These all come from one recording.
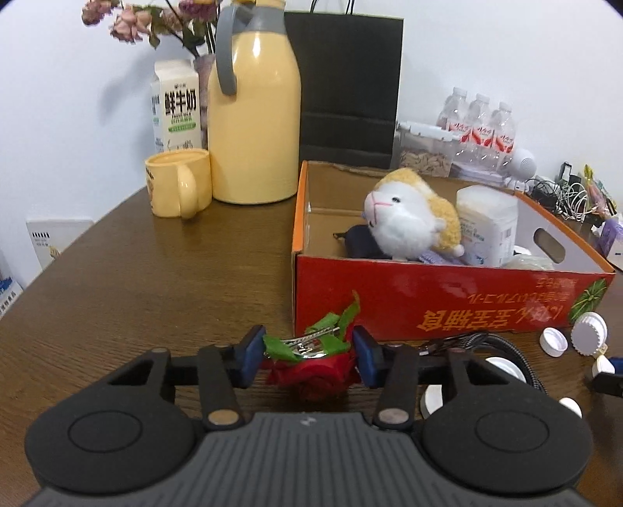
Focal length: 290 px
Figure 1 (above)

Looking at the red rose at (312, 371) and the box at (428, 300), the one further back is the box.
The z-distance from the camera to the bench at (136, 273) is 255 mm.
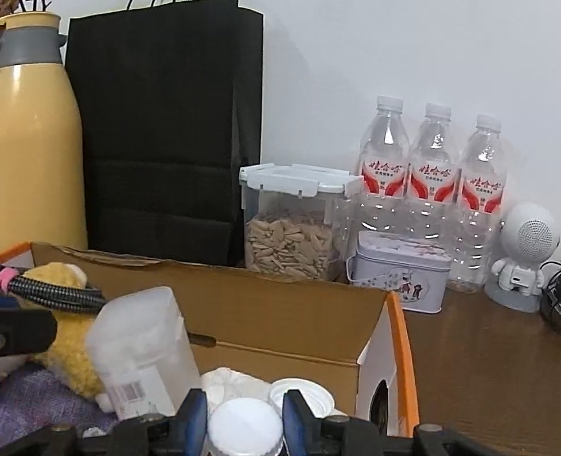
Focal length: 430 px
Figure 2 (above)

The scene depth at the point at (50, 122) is 392 mm.
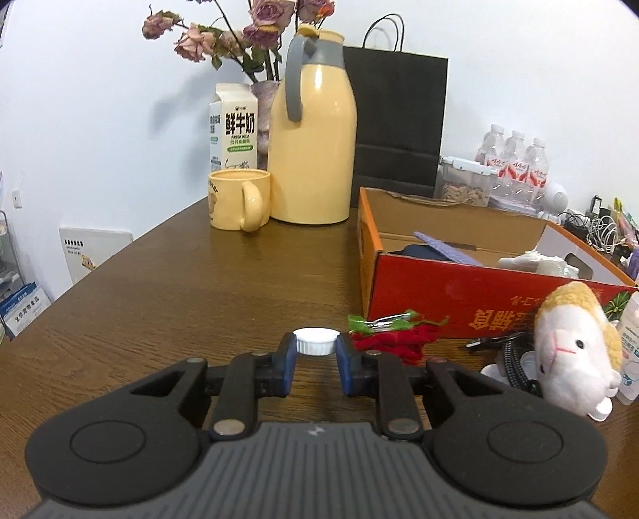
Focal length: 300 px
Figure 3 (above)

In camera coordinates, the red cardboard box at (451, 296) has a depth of 204 mm.
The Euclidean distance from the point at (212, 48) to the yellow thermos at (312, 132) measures 262 mm.
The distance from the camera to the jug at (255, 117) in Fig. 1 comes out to 343 mm.
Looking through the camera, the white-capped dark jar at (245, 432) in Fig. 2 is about 112 mm away.
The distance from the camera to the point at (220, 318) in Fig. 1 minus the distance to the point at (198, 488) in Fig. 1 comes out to 178 mm.
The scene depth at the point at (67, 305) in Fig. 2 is 220 mm.
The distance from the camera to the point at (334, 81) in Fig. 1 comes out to 433 mm.
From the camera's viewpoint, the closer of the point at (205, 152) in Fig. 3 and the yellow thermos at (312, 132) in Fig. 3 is the yellow thermos at (312, 132) in Fig. 3.
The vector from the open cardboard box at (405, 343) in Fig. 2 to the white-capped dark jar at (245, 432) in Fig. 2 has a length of 142 mm.
